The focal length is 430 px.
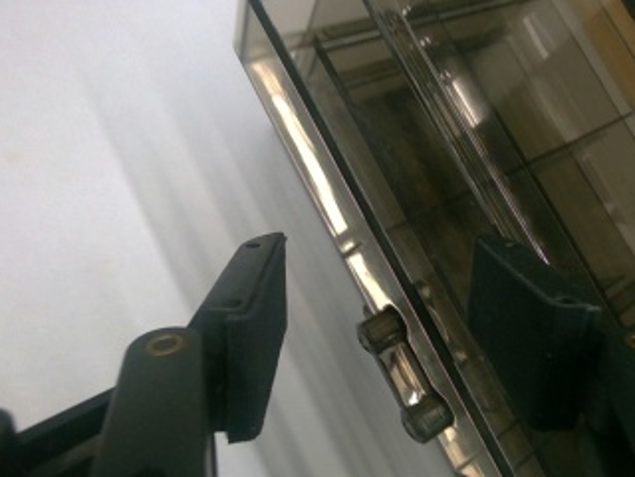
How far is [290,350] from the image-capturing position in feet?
0.635

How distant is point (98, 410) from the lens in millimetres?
62

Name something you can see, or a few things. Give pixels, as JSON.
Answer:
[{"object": "small clear drawer handle", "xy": [403, 374]}]

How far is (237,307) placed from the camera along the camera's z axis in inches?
2.88

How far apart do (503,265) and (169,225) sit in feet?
0.494

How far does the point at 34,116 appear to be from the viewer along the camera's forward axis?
0.631ft

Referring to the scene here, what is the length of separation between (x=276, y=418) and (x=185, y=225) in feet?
0.306

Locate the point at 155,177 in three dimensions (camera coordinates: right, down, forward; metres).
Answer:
(-0.073, -0.028, 0.198)

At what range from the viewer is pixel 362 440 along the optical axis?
19.1 cm

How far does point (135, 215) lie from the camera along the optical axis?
0.192 meters

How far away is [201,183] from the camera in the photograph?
0.203 metres

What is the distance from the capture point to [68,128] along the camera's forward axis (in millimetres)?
195

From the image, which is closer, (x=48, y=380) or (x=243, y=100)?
(x=48, y=380)

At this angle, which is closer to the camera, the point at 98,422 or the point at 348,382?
the point at 98,422

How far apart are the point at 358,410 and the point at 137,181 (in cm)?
14.3

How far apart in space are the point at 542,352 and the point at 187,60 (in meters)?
0.209

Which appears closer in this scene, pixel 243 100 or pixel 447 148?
pixel 447 148

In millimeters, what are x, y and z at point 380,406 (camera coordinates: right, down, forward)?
(29, 77, 197)
